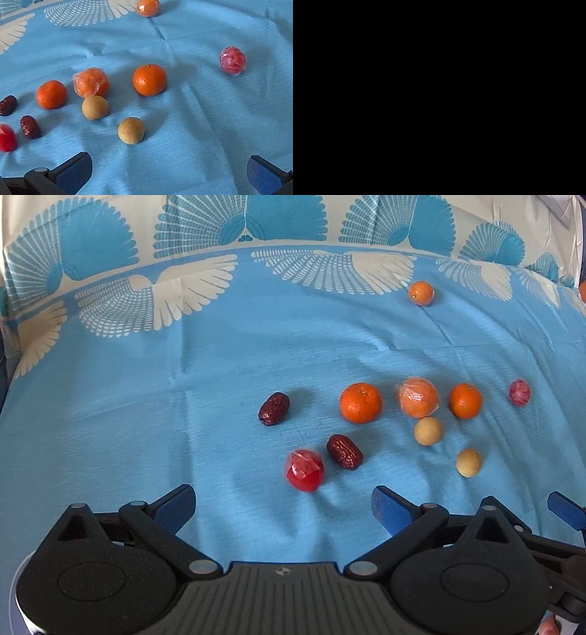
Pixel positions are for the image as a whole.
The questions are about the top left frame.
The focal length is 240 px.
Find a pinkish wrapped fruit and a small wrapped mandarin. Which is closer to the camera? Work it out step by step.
Pinkish wrapped fruit: at (232, 60), depth ~ 26.1 cm
Small wrapped mandarin: at (148, 6), depth ~ 37.0 cm
Compare the depths: 26.1 < 37.0
Closer to the camera: pinkish wrapped fruit
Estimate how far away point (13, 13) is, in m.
0.44
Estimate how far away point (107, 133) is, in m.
0.23
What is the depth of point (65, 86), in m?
0.29
